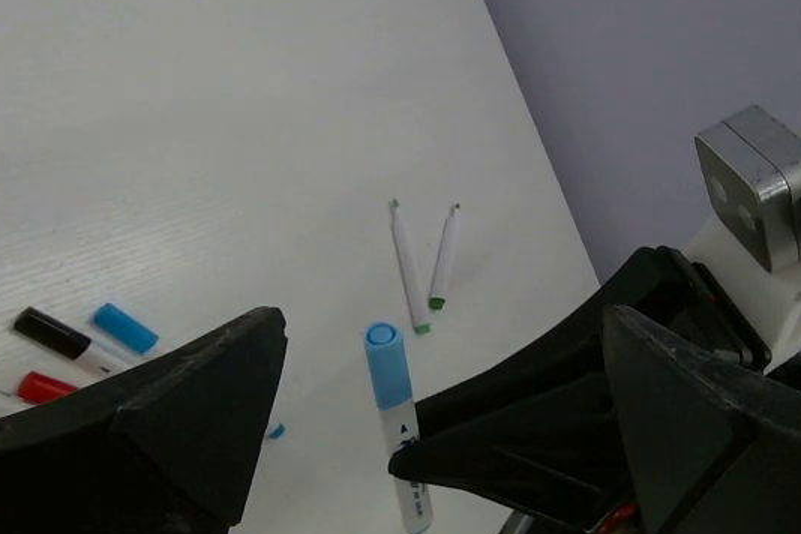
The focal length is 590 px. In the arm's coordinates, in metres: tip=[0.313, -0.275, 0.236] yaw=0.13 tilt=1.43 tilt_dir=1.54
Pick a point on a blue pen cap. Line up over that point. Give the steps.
Blue pen cap: pixel (386, 351)
Going straight down, the gripper lands at: (102, 422)
Offset right in the image ≈ 0.018 m
Offset up in the image ≈ 0.003 m
Image right, in the arm's axes = (cos(yaw), sin(yaw)) = (cos(0.13), sin(0.13)) = (0.992, 0.130)
Image up, in the arm's axes = (-sin(yaw), cos(yaw)) = (-0.130, 0.992)
Move = offset right · image right + offset up · image up = 0.018 · (0.992, 0.130) + 0.003 · (-0.130, 0.992) = (0.017, 0.005) m
Goal = tip + move = (0.313, -0.275) + (0.017, 0.005) = (0.330, -0.270) m
Distance to move = √(0.017² + 0.005²) = 0.018 m
Lined up to begin with (within 0.02 m)? 0.018 < 0.02, so yes
